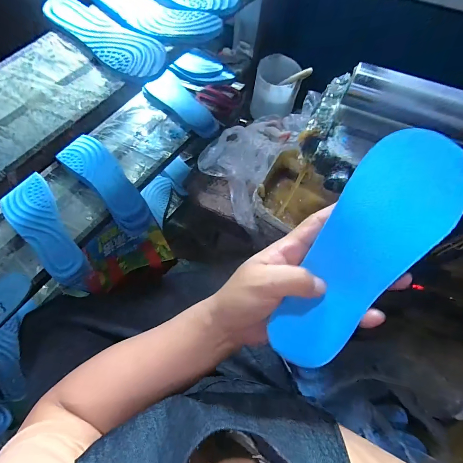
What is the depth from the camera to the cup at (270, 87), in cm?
57.0
